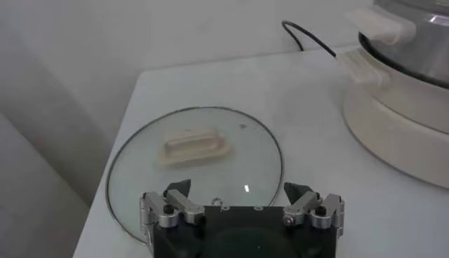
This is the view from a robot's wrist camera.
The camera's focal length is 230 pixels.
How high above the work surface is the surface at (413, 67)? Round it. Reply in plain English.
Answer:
It's 15cm up.
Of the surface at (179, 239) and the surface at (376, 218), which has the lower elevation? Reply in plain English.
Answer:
It's the surface at (376, 218).
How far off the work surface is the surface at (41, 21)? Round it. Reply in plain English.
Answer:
It's 15cm up.
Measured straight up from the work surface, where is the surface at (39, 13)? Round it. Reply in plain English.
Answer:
It's 17cm up.
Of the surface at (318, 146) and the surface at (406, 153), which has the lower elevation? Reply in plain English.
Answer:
It's the surface at (318, 146).
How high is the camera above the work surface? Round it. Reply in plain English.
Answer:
The camera is at 30cm.
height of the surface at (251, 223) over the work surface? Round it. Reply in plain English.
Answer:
It's 18cm up.
